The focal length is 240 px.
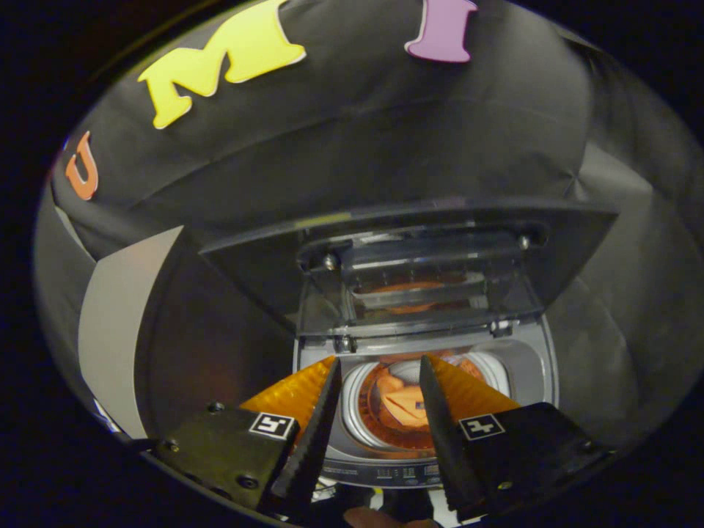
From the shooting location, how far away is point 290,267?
18.6 centimetres

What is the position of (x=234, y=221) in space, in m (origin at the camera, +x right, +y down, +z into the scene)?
(-0.355, -0.142, 0.632)

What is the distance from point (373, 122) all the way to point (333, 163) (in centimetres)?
14.9

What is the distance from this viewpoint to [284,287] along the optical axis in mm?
213

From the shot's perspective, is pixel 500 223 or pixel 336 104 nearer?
pixel 500 223

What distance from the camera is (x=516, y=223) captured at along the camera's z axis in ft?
0.427

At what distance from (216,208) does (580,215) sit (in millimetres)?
734

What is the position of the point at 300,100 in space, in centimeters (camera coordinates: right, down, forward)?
(-11.5, -35.5, 33.4)

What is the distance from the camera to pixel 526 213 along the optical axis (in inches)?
4.75

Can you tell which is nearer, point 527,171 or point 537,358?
point 537,358

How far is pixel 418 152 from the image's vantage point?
0.499 metres

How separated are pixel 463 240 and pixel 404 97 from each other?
1.423 feet

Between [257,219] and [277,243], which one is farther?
[257,219]

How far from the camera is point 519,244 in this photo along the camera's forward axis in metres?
0.142

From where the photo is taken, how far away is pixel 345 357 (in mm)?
291

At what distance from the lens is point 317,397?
0.093 metres

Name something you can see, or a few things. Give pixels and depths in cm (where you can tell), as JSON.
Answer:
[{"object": "pale panel", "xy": [116, 330]}, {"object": "orange garment", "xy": [400, 407]}, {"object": "small grey top-loading washing machine", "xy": [523, 370], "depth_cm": 22.9}]

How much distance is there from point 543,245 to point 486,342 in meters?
0.186
